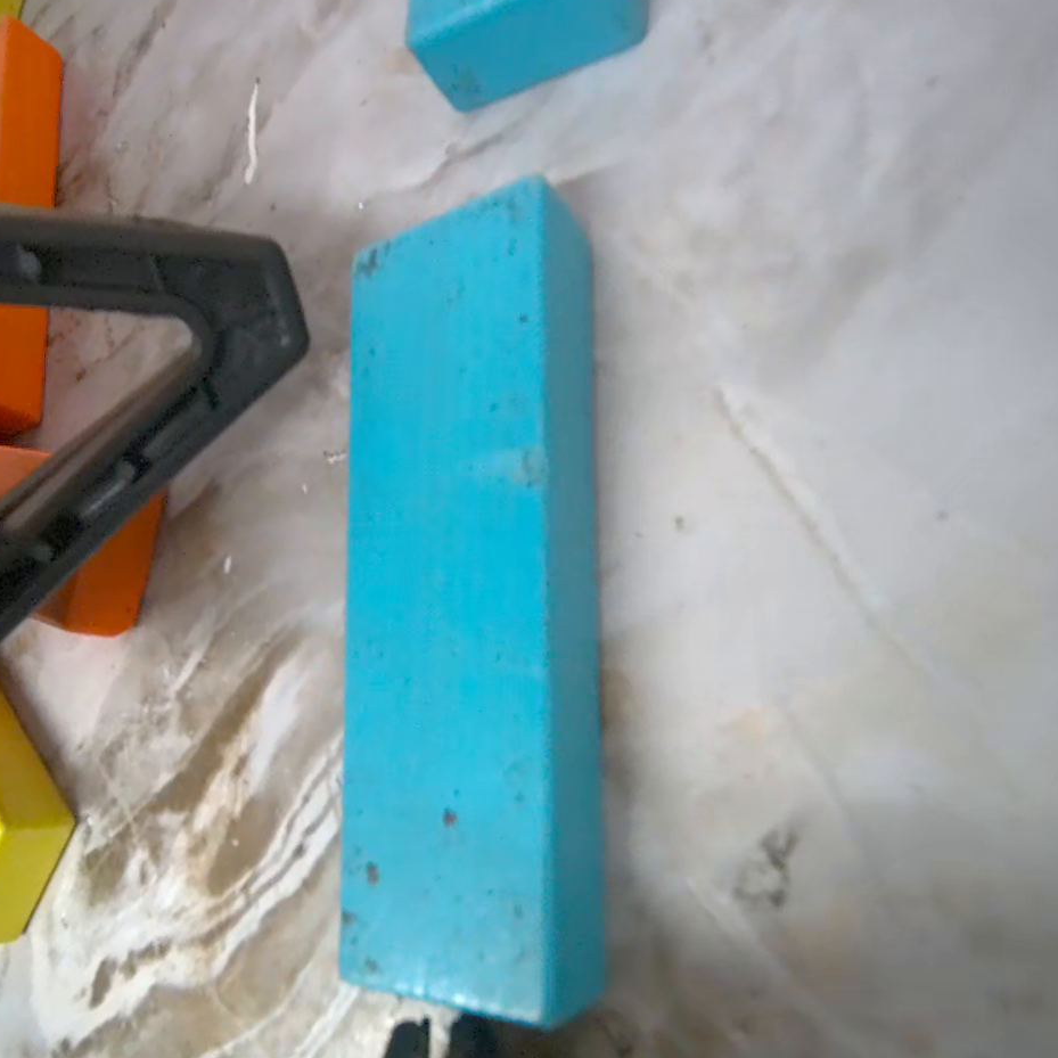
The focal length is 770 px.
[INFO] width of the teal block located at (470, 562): 3cm
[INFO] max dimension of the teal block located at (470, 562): 9cm
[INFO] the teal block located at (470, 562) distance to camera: 9cm
